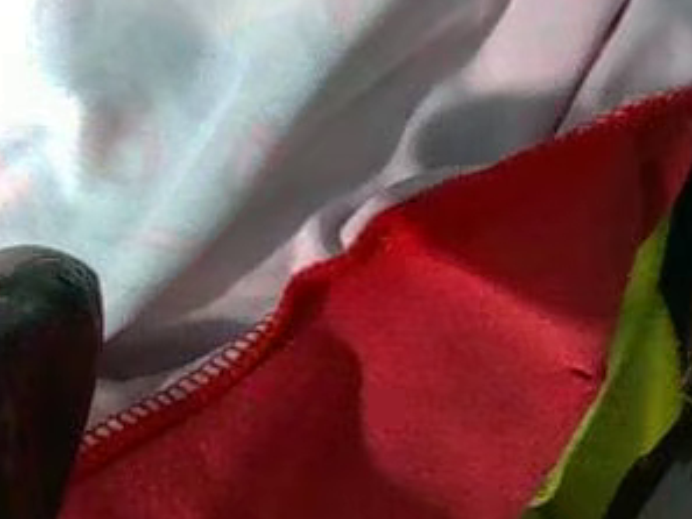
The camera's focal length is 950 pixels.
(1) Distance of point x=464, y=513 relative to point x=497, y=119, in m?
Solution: Around 0.056 metres
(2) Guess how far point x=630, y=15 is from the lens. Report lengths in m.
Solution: Around 0.134 metres
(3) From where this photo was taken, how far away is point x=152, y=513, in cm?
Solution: Around 12.7 centimetres
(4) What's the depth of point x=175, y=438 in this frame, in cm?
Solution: Around 13.0 centimetres
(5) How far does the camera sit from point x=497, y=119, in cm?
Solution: Around 13.3 centimetres
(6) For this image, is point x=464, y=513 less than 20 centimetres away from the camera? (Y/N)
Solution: Y
